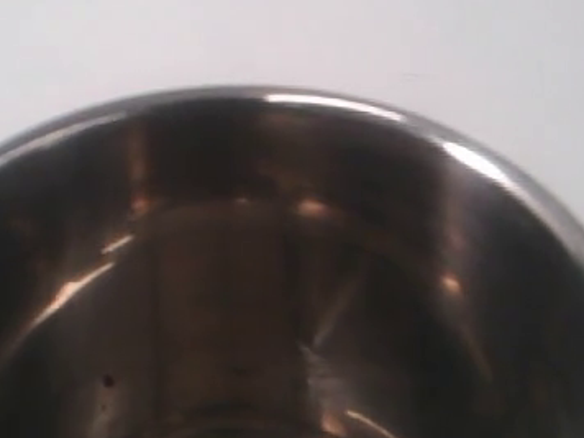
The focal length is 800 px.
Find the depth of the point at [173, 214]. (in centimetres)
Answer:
The camera sees the point at [173, 214] at a depth of 11.6 cm.
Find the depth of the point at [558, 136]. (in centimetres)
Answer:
The camera sees the point at [558, 136] at a depth of 25.1 cm.
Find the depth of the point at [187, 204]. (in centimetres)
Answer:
The camera sees the point at [187, 204] at a depth of 11.6 cm.
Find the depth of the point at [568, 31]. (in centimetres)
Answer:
The camera sees the point at [568, 31] at a depth of 29.3 cm.
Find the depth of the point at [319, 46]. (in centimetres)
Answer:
The camera sees the point at [319, 46] at a depth of 28.2 cm.
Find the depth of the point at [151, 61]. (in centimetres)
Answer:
The camera sees the point at [151, 61] at a depth of 27.3 cm.
